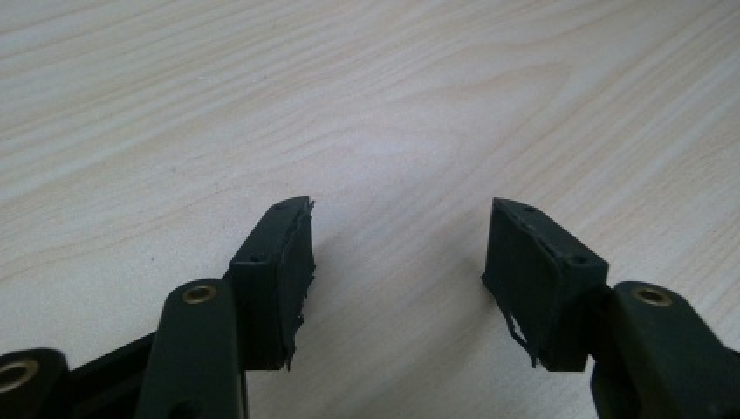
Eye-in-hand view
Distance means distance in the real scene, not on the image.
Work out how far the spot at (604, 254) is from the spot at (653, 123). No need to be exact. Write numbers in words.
six centimetres
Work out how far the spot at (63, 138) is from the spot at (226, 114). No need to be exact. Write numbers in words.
five centimetres
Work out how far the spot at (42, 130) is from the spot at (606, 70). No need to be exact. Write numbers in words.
twenty-one centimetres
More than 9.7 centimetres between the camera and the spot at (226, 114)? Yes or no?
yes
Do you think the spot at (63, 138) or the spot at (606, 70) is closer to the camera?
the spot at (63, 138)
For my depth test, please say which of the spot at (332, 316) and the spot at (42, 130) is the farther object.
the spot at (42, 130)
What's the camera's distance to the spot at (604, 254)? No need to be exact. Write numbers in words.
eleven centimetres
